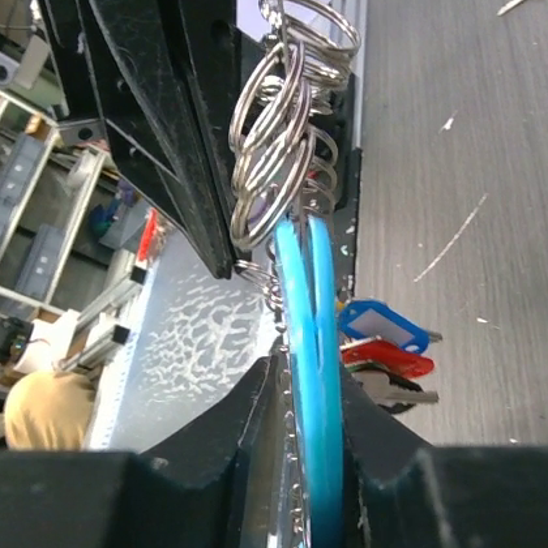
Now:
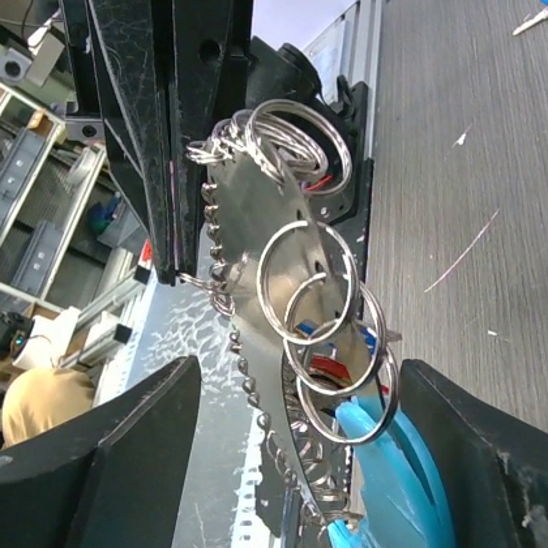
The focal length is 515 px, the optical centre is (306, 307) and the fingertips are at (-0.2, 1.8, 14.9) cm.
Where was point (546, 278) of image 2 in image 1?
[534, 262]
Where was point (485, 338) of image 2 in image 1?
[475, 326]
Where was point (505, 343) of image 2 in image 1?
[495, 331]
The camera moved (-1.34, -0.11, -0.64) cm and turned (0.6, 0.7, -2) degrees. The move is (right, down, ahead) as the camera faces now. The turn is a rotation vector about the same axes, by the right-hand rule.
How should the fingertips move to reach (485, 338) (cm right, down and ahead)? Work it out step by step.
Match in image 1: (475, 326)
Lens distortion: small
Without the rotation = (475, 326) rotated by (-0.6, -0.7, 2) degrees = (467, 337)
Disparity in x = 467 − 485 = -18 px
Pixels from centre = 467 − 306 = 161 px
Depth = (focal length × move right − pixels from centre × move ahead) ÷ disparity = (515 × (-1.34) − 161 × (-0.64)) ÷ (-18) = (-690.1 − (-103.04)) ÷ (-18) = -587.06 ÷ (-18) = 32.6 cm
Right of the camera ≈ 11.5 cm
Down from the camera ≈ 2.0 cm
From the fingertips = (right, down, depth) − fingertips = (11.5, 2.0, 32.6) − (-0.2, 1.8, 14.9) = (11.7, 0.2, 17.7) cm
Between the fingers? no
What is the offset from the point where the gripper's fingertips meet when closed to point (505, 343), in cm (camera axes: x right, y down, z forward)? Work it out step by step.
Match in image 1: (495, 331)
Lens distortion: small
Without the rotation = (495, 331) rotated by (-0.6, -0.7, 2) degrees = (487, 343)
Disparity in x = 487 − 505 = -18 px
Pixels from centre = 487 − 306 = 181 px
Depth = (focal length × move right − pixels from centre × move ahead) ÷ disparity = (515 × (-1.34) − 181 × (-0.64)) ÷ (-18) = (-690.1 − (-115.84)) ÷ (-18) = -574.26 ÷ (-18) = 31.9 cm
Right of the camera = (x − centre x) × depth ÷ focal length = (505 − 306) × 31.9 ÷ 515 = 12.3 cm
Down from the camera = (y − centre y) × depth ÷ focal length = (343 − 307) × 31.9 ÷ 515 = 2.2 cm
From the fingertips = (right, down, depth) − fingertips = (12.3, 2.2, 31.9) − (-0.2, 1.8, 14.9) = (12.5, 0.4, 17.0) cm
Between the fingers? no
